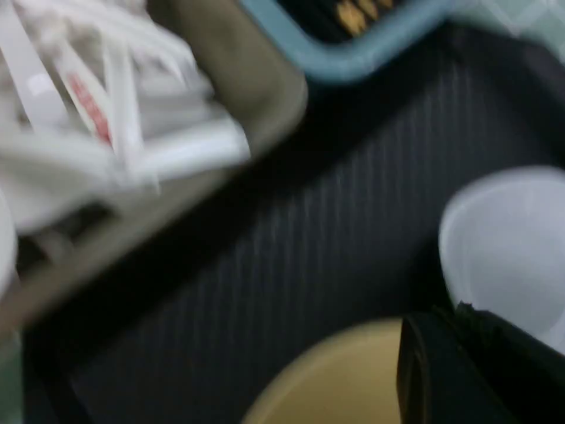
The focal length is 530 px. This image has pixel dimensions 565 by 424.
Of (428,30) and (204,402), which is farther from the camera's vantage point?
(428,30)

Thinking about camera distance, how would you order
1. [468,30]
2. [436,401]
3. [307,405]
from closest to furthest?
[436,401] → [307,405] → [468,30]

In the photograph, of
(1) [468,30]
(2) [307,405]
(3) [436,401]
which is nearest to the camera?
(3) [436,401]

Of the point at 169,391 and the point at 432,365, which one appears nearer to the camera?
the point at 432,365

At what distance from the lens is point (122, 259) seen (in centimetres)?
32.3

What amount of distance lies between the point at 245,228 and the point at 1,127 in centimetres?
15.5

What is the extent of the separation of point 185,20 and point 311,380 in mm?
223

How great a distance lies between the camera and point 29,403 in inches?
11.19

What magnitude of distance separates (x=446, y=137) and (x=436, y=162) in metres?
0.023

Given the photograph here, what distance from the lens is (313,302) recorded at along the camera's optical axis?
341mm

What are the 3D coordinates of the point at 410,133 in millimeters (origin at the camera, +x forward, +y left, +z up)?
(397, -93, 57)

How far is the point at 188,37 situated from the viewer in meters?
0.330

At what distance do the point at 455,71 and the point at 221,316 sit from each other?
261 mm

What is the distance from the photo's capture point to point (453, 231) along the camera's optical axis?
35.5 cm

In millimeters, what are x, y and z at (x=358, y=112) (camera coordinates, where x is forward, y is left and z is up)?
(393, -55, 73)

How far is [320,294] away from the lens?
0.344 meters

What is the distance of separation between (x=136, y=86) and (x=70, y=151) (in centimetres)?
4.8

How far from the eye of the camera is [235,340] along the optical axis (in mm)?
323

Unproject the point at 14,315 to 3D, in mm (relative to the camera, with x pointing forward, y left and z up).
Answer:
(226, 117, -45)

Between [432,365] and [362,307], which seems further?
[362,307]

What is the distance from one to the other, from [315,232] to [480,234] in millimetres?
110

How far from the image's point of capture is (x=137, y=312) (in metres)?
0.316

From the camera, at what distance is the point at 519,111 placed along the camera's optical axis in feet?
1.373
